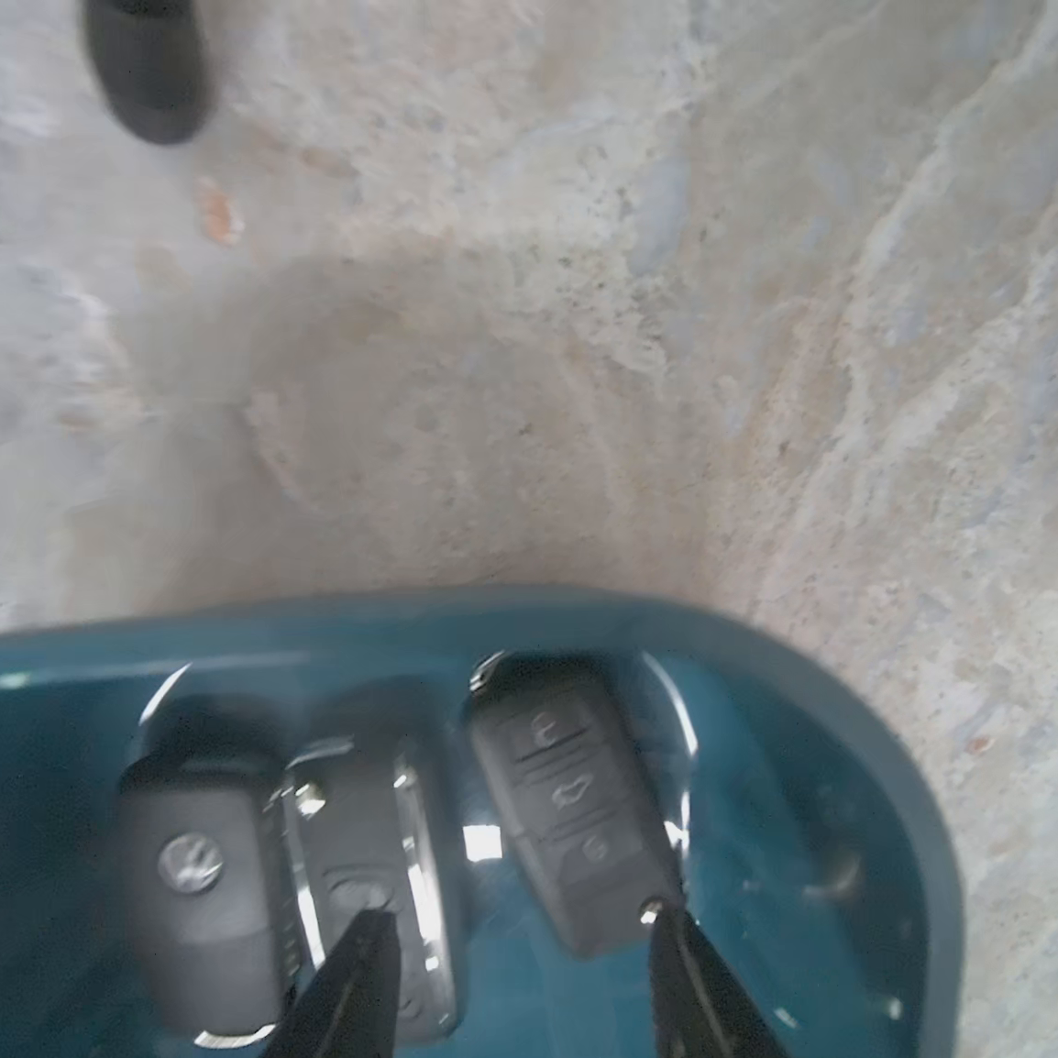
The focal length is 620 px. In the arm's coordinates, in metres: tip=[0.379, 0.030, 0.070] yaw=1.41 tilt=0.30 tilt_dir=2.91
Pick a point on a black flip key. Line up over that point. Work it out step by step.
Black flip key: at (554, 746)
Spot straight below the gripper: (518, 806)
Gap right in the image ~ 0.007 m
Gap up in the image ~ 0.012 m
Image right, in the arm's axes = (cos(yaw), sin(yaw)) = (cos(1.41), sin(1.41)) = (0.160, 0.987)
Image up, in the arm's axes = (-sin(yaw), cos(yaw)) = (-0.987, 0.160)
Move = gap right * image right + gap up * image up = 0.007 * (0.160, 0.987) + 0.012 * (-0.987, 0.160) = (-0.011, 0.009) m
Goal = tip + move = (0.379, 0.030) + (-0.011, 0.009) = (0.368, 0.039) m
Distance to move = sqrt((-0.011)**2 + 0.009**2) = 0.014 m
Lined up to begin with (within 0.02 m)? 0.014 < 0.02, so yes
